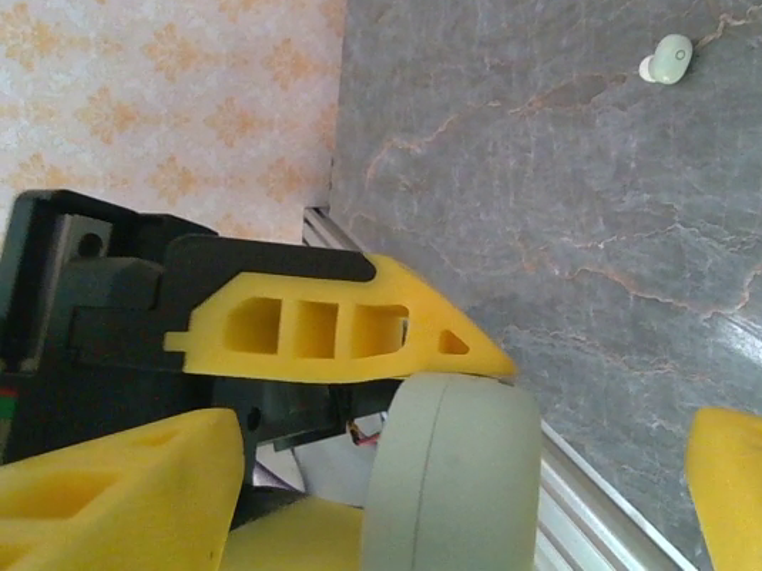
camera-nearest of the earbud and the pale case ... pale case
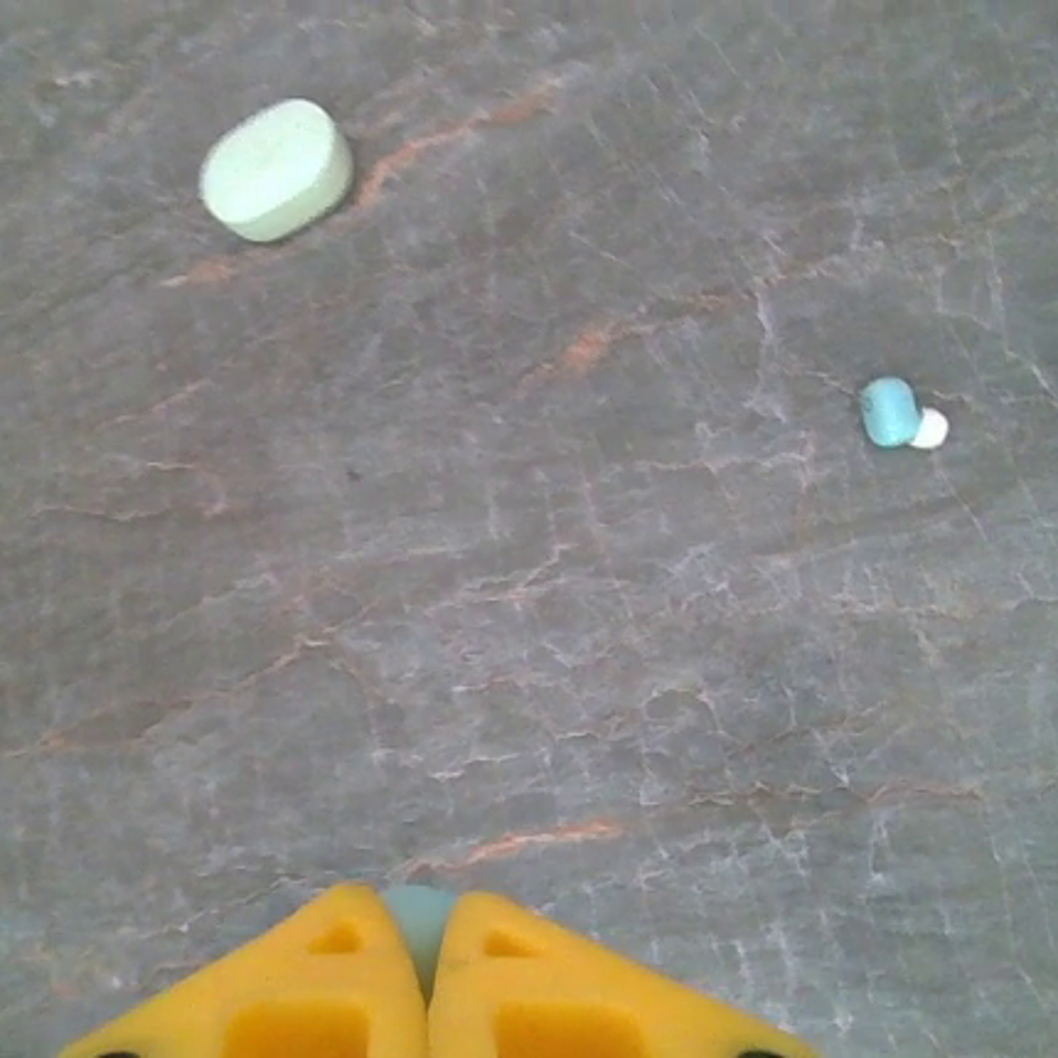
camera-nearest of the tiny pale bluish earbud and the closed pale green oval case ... tiny pale bluish earbud
